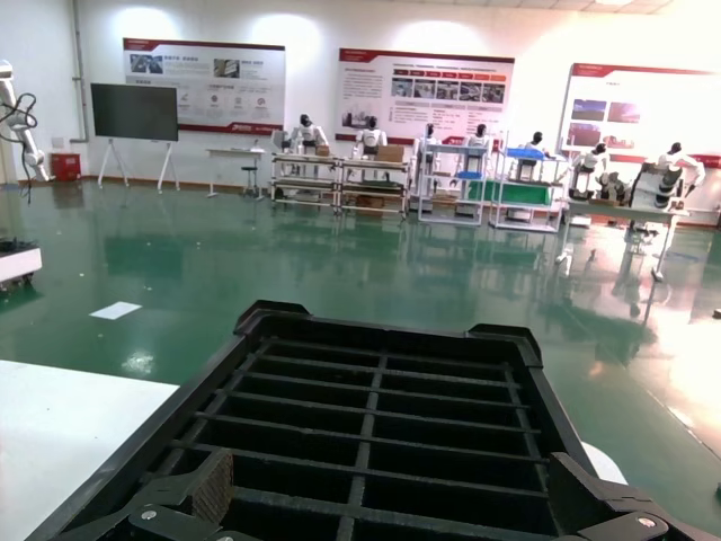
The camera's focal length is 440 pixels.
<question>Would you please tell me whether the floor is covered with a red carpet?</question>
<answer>No, it isn't.</answer>
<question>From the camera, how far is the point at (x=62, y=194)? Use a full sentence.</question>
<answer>The estimated depth of the point at (x=62, y=194) from the camera is 20.0 feet.</answer>
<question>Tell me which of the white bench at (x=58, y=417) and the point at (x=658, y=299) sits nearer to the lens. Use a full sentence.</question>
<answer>From the camera's viewpoint, the closer of the white bench at (x=58, y=417) and the point at (x=658, y=299) is the white bench at (x=58, y=417).</answer>
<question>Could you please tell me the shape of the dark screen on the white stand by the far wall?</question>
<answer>The dark screen is rectangular.</answer>
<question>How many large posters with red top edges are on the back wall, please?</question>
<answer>There are three large posters on the back wall.</answer>
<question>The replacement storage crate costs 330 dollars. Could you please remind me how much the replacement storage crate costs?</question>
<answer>330 dollars.</answer>
